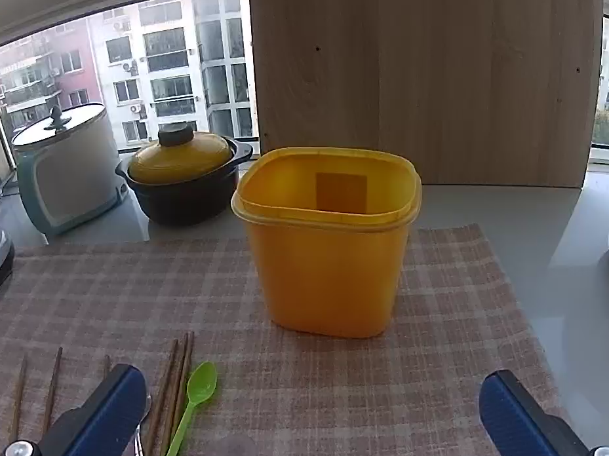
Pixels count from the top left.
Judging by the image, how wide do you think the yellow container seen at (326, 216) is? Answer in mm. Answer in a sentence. The yellow container seen at (326, 216) is approximately 121 mm in width.
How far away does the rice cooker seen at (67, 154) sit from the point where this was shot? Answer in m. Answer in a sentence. Along the camera's viewing axis, the rice cooker seen at (67, 154) is 0.488 m out.
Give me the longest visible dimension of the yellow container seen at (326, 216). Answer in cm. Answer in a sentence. From one end to the other, the yellow container seen at (326, 216) is roughly 17.2 cm.
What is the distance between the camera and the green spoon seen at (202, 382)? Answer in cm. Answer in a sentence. The green spoon seen at (202, 382) is at a depth of 32.5 cm.
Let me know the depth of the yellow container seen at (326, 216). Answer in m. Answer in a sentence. The yellow container seen at (326, 216) sits 0.277 m from the camera.
